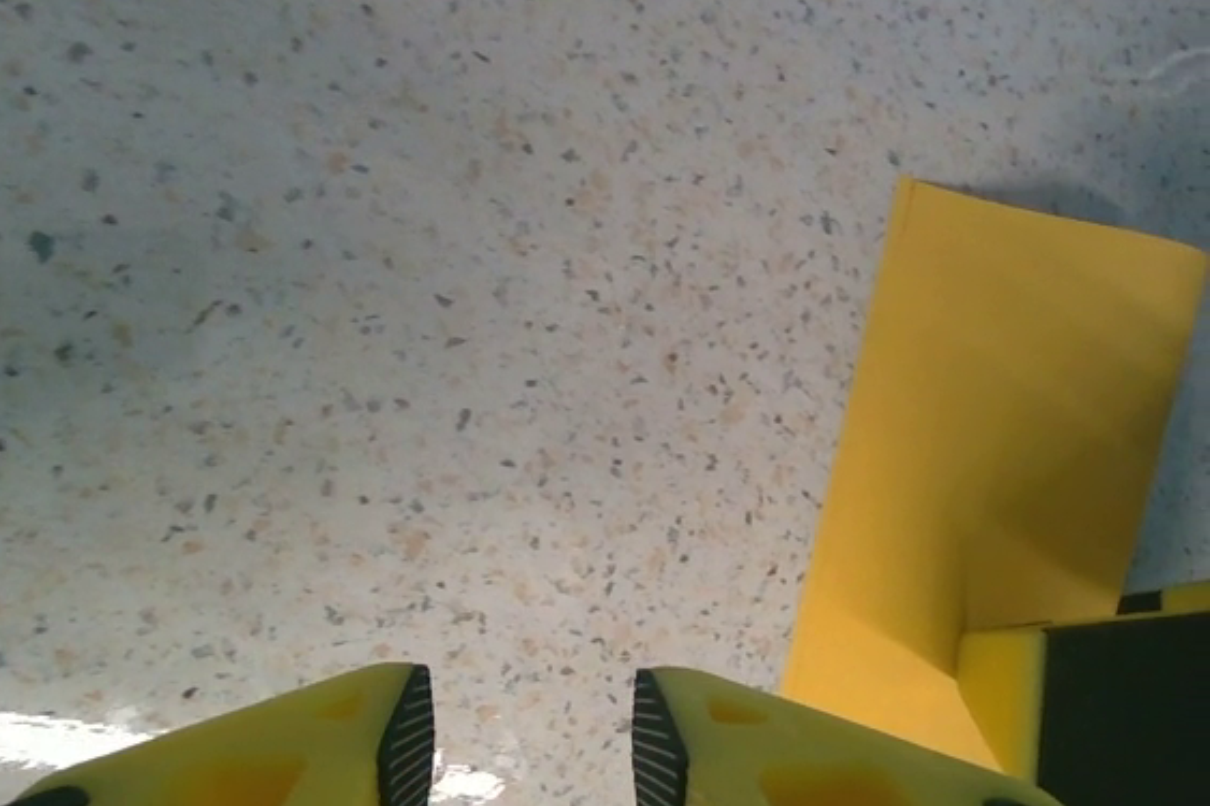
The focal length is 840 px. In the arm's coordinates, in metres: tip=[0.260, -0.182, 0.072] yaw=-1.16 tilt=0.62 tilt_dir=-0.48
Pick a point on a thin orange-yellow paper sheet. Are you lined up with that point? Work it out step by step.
Thin orange-yellow paper sheet: pixel (1026, 338)
Spot straight below the gripper: (364, 558)
Offset right in the image ≈ 0.181 m
Offset up in the image ≈ 0.037 m
Image right, in the arm's axes = (cos(yaw), sin(yaw)) = (cos(-1.16), sin(-1.16)) = (0.399, -0.917)
Image up, in the arm's axes = (-sin(yaw), cos(yaw)) = (0.917, 0.399)
Move = offset right × image right + offset up × image up = 0.181 × (0.399, -0.917) + 0.037 × (0.917, 0.399) = (0.106, -0.151) m
Target = tip + move = (0.260, -0.182) + (0.106, -0.151) = (0.366, -0.333) m
Distance to move = √(0.106² + (-0.151)²) = 0.184 m
Lined up (within 0.02 m)? 0.184 ≥ 0.02, so no
